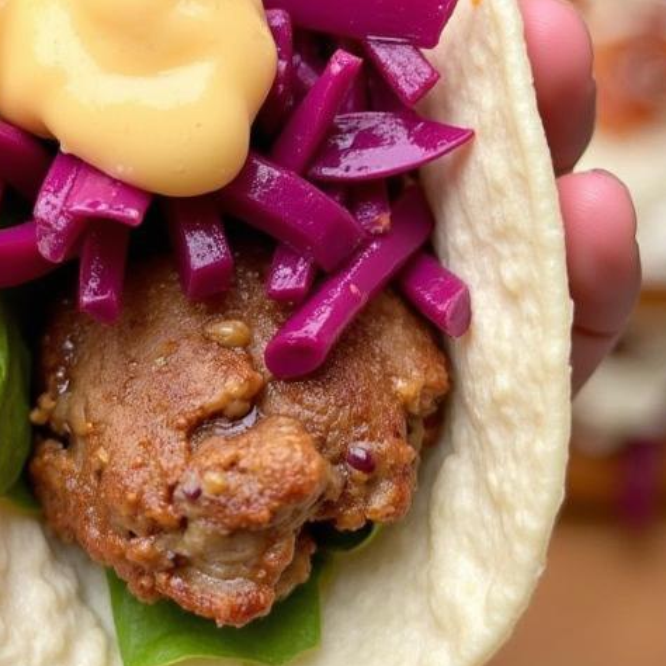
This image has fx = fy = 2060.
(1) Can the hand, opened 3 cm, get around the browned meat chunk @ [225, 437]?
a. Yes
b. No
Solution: b.
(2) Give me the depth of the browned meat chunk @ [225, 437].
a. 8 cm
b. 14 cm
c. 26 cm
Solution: c.
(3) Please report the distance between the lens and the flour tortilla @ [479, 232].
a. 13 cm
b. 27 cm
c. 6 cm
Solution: b.
